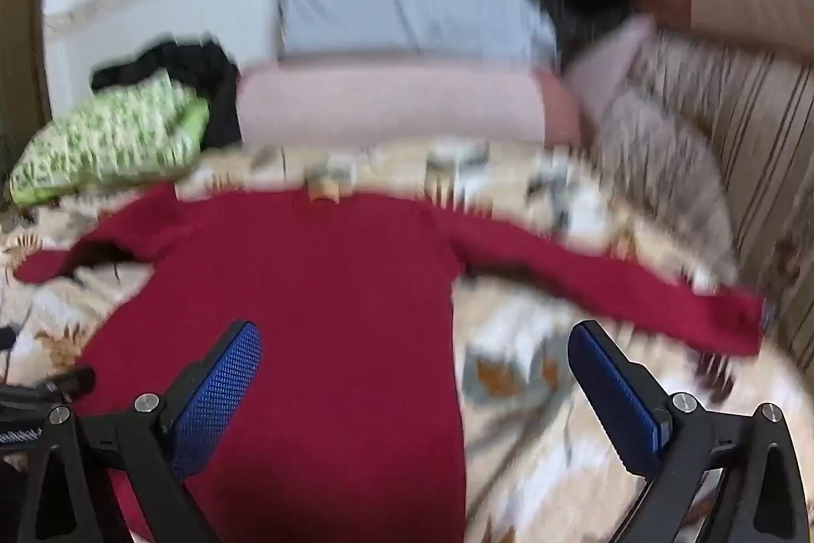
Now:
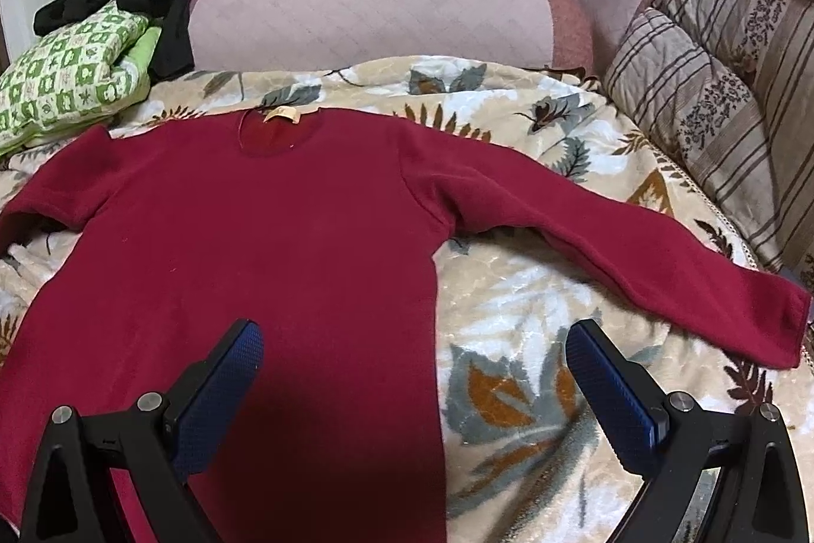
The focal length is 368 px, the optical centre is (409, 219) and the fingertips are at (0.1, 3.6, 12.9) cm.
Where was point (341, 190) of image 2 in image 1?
[379, 244]
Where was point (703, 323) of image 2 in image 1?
[666, 325]
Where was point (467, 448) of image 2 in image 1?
[477, 413]
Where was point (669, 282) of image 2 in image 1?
[634, 298]
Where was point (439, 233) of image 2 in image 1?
[453, 273]
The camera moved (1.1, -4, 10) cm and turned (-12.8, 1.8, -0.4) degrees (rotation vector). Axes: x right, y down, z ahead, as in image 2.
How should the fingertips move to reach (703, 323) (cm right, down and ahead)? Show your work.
Same point in image 1: (666, 325)
Lens distortion: significant, but it mostly cancels in the depth
Corrected for the turn = (666, 325) rotated by (12.8, -1.8, 0.4) degrees = (640, 240)
Shift in y = 240 - 323 = -83 px
Pixels from centre = 240 - 219 = 21 px
Depth = (focal length * move down - pixels from centre * move ahead) / shift = (368 * (-4) - 21 * 10) / (-83) = (-1472 - 210) / (-83) = -1682 / (-83) = 20.3 cm
Right of the camera ~ 22.2 cm
Down from the camera ~ 7.8 cm
Offset = (right, down, depth) - fingertips = (22.2, 7.8, 20.3) - (0.1, 3.6, 12.9) = (22.1, 4.2, 7.4) cm
If I closed now, would that point be between the fingertips? no
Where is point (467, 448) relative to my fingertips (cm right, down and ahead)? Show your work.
Same point in image 1: (477, 413)
Lens distortion: too large to triangulate
Estimated depth ~ 17.1 cm
Right of the camera ~ 3.2 cm
Down from the camera ~ 12.5 cm
Offset = (right, down, depth) - fingertips = (3.2, 12.5, 17.1) - (0.1, 3.6, 12.9) = (3.1, 8.9, 4.2) cm
If I closed now, would that point be between the fingertips? no
